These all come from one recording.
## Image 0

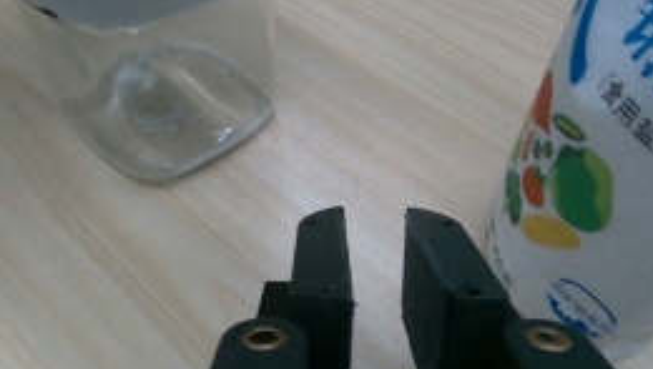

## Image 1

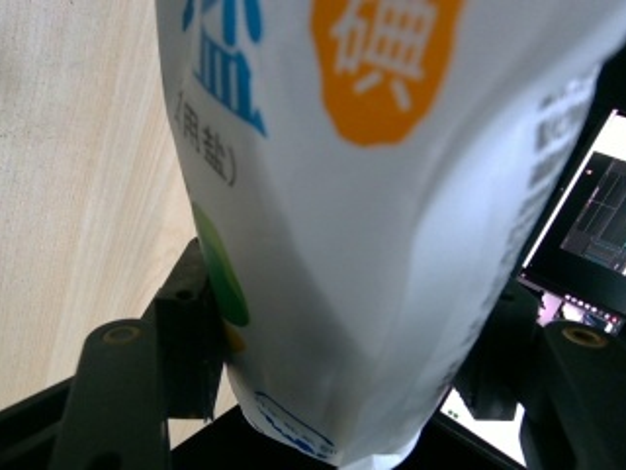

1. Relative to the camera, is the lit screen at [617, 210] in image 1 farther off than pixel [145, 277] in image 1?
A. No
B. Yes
B
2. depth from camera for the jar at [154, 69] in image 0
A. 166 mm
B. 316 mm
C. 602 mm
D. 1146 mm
A
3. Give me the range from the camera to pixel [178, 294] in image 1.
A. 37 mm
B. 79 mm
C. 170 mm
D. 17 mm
B
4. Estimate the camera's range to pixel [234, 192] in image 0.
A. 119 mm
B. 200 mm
B
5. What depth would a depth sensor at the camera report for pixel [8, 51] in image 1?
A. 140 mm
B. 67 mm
A
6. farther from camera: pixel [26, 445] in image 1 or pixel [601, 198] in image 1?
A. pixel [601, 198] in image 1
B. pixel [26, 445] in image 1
A
